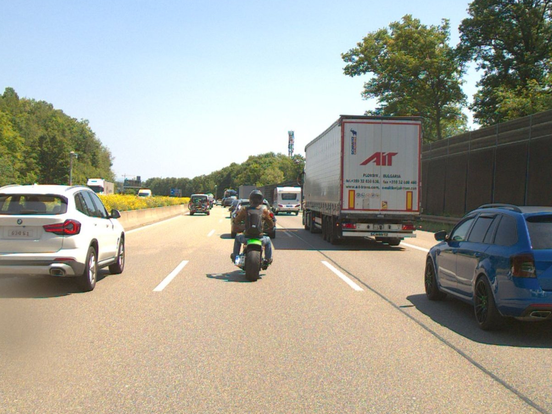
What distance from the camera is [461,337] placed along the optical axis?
860 centimetres

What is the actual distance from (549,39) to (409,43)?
13.9 m

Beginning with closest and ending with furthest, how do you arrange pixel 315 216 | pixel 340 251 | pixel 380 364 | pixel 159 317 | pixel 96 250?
pixel 380 364
pixel 159 317
pixel 96 250
pixel 340 251
pixel 315 216

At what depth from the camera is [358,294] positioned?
12.1m

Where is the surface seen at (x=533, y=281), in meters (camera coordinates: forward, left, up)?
(7.90, -2.75, -0.76)

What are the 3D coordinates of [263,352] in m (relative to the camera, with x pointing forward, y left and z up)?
(7.55, 0.13, -1.42)

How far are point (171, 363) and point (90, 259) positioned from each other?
5.46m

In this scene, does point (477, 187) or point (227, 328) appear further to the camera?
point (477, 187)

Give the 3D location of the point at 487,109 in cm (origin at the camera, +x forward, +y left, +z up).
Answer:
(7471, -2144, 941)

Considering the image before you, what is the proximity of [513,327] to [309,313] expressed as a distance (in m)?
2.74

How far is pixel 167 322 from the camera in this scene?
8983 millimetres

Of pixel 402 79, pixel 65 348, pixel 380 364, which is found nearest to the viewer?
pixel 380 364

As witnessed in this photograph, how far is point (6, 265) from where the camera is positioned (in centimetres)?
1040

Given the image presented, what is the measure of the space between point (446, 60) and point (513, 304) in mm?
70948

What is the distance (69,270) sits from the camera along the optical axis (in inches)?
417

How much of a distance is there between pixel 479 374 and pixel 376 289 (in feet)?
21.2

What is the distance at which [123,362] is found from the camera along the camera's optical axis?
22.5 ft

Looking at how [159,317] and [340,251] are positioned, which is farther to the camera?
[340,251]

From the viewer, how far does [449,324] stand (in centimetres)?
933

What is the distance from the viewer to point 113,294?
38.7ft

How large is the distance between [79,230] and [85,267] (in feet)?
2.30

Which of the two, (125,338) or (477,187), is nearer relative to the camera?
(125,338)

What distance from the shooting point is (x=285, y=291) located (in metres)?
12.4
